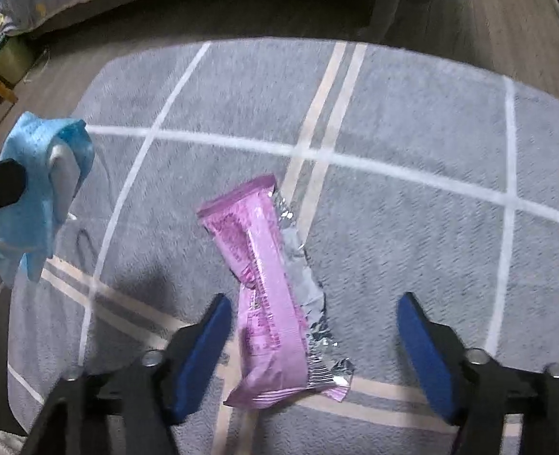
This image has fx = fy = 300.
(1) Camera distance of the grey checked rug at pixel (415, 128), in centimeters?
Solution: 16.1 cm
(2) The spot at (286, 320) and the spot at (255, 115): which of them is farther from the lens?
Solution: the spot at (255, 115)
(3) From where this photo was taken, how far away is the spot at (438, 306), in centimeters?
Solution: 13.2 cm
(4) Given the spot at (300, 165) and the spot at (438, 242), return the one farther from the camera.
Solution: the spot at (300, 165)
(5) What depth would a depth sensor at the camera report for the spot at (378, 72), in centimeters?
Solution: 17.7 cm
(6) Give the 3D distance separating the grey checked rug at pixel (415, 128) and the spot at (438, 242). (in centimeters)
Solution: 7.3 cm
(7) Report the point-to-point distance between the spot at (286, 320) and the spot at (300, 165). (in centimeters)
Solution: 9.0 cm
